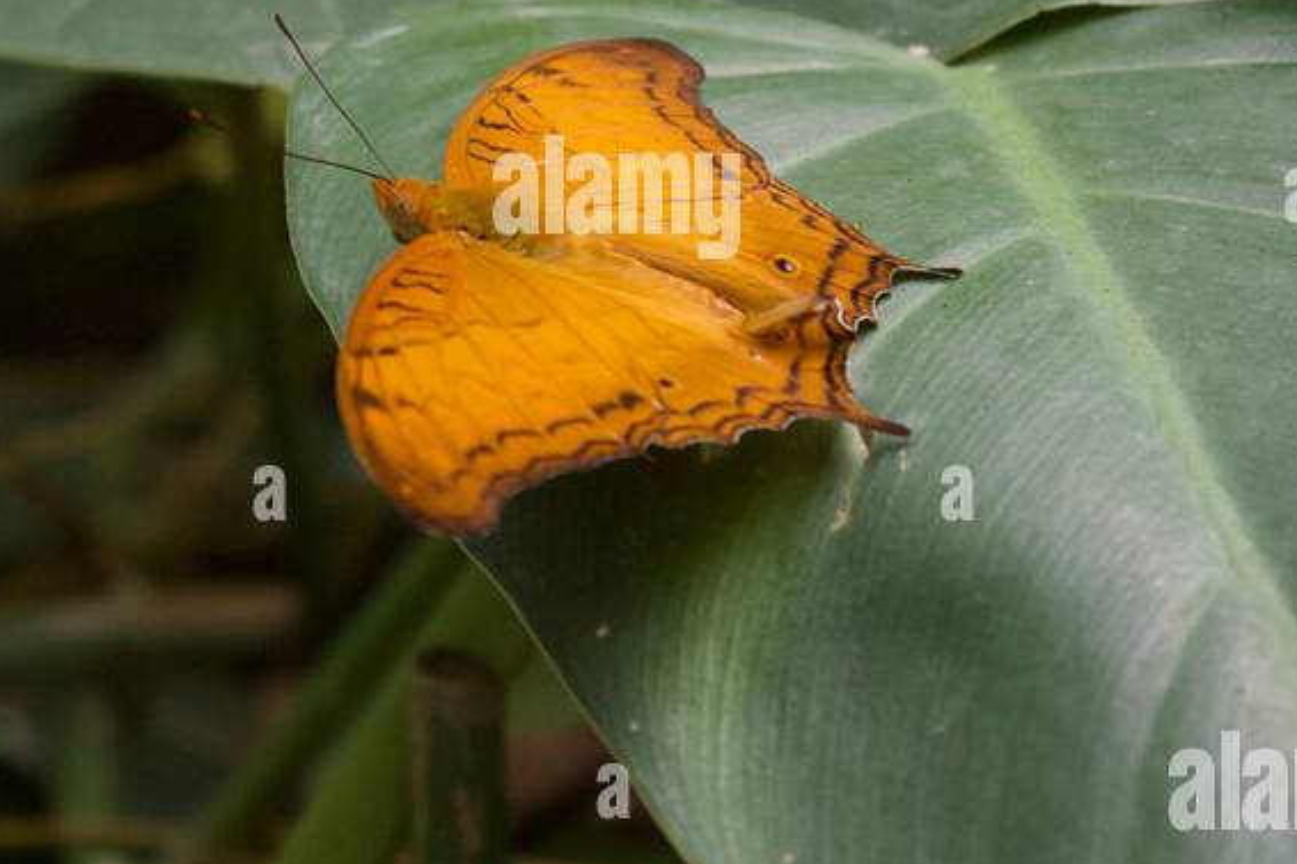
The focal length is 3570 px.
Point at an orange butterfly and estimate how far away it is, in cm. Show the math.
Location: (594, 287)
Opposite edges: (340, 376), (956, 269)
Span in the image = sqrt((956 - 340)^2 + (376 - 269)^2) = 625 px
Physical span: about 7.1 cm
Distance from the camera = focal length * physical span / span in the image = 3570 * 7.1 / 625 = 40.6 cm
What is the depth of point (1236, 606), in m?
0.374
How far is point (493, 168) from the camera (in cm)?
43.2
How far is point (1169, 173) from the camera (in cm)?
44.5
